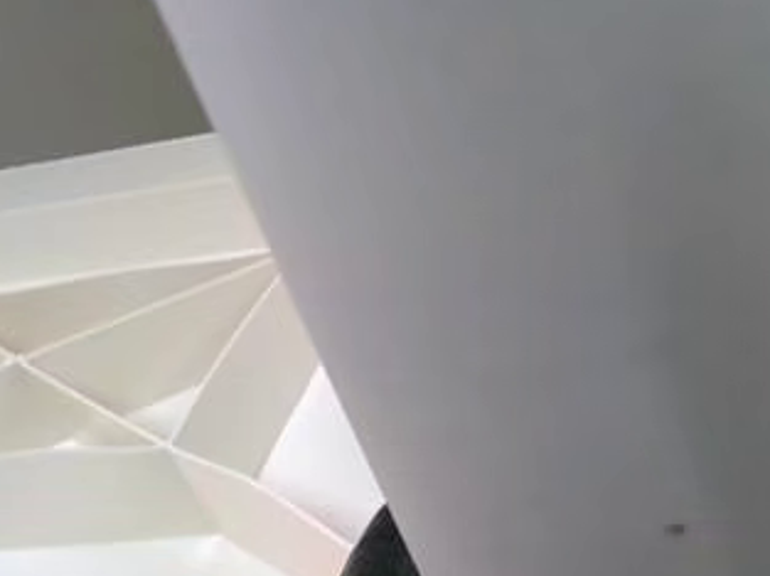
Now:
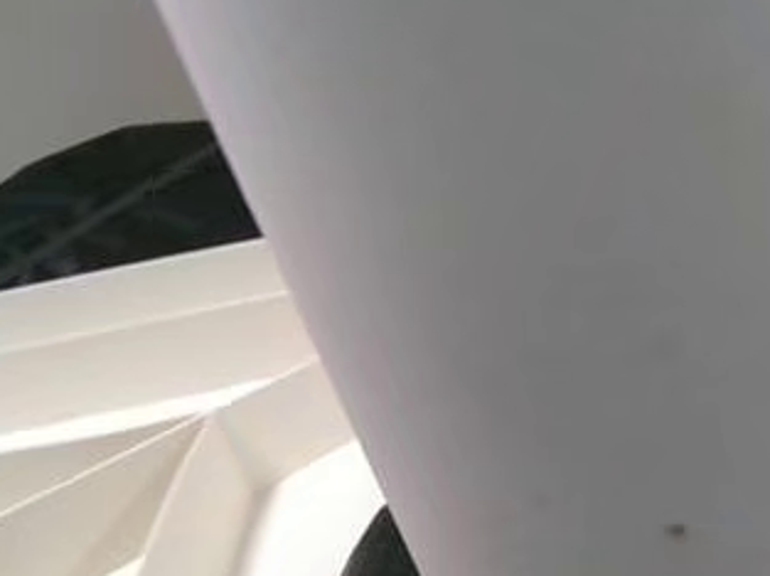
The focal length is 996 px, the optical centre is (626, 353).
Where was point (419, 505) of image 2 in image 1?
on the gripper
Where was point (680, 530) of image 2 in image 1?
moved
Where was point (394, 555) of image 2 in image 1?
on the gripper
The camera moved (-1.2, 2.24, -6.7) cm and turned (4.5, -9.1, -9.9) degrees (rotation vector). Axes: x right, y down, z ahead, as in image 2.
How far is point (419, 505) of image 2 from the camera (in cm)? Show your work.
Same point in image 1: it moves with the camera, so can't triangulate
Depth: about 5.8 cm
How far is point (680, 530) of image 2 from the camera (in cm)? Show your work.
Same point in image 1: it moved, so can't triangulate
Depth: about 5.4 cm
